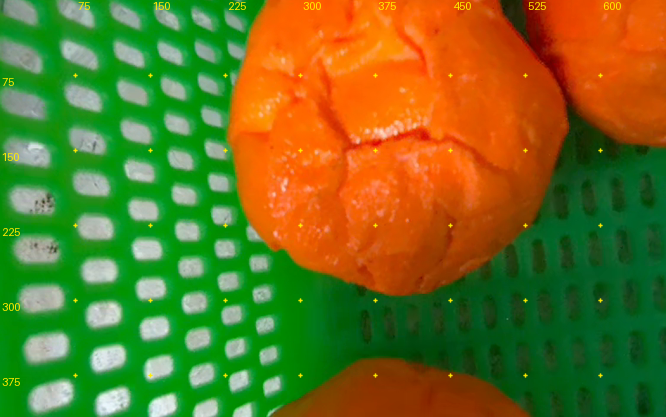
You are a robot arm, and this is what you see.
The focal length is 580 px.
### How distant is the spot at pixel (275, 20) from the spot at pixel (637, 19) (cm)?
6.0 centimetres

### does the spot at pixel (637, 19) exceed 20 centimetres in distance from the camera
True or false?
False

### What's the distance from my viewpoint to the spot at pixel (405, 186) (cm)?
9.9 centimetres

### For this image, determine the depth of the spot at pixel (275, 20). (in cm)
10.8 centimetres

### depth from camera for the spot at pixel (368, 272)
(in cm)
10.6 centimetres

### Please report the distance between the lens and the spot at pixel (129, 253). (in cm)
10.7 centimetres

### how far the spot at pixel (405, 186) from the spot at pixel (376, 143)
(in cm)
0.8 centimetres

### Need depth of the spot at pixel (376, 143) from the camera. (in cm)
10.0 centimetres

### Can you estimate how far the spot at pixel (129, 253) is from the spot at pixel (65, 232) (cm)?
1.3 centimetres

